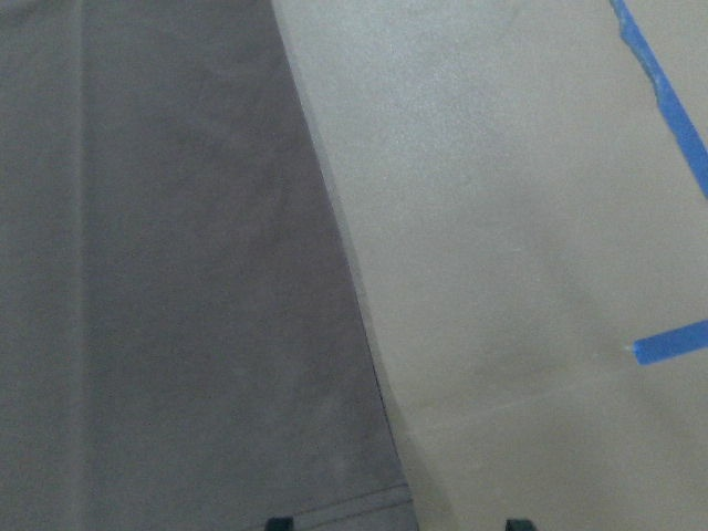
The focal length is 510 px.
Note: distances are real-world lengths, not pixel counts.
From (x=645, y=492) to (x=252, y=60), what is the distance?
0.27 metres

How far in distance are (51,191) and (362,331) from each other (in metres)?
0.18

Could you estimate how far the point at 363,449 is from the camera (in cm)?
21.2

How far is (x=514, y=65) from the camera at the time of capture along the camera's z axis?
25.2cm

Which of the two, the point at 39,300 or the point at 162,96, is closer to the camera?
the point at 39,300

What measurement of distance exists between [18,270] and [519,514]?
26.2cm

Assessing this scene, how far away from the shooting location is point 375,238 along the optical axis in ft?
0.78

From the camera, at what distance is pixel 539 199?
0.759 feet

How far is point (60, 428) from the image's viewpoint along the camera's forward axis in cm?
23.4

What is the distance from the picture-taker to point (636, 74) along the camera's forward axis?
241 mm

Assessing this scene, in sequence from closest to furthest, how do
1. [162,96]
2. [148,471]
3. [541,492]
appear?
[541,492] < [148,471] < [162,96]

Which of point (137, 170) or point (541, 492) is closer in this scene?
point (541, 492)

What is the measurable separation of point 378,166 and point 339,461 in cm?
13.5

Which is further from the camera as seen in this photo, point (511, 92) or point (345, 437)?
point (511, 92)

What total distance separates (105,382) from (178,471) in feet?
0.18

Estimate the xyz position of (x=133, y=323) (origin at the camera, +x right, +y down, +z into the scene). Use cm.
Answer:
(-10.6, 2.8, 24.3)

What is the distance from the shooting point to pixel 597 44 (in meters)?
0.25

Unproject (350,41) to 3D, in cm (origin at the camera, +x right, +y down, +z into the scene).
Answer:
(-0.3, -11.8, 27.0)

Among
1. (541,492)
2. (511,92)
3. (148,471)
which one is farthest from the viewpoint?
(511,92)

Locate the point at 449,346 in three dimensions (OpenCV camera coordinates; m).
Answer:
(0.040, 0.036, 0.219)

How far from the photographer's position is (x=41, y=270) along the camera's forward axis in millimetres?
259

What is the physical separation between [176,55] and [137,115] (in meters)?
0.04

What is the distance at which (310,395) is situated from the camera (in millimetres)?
222
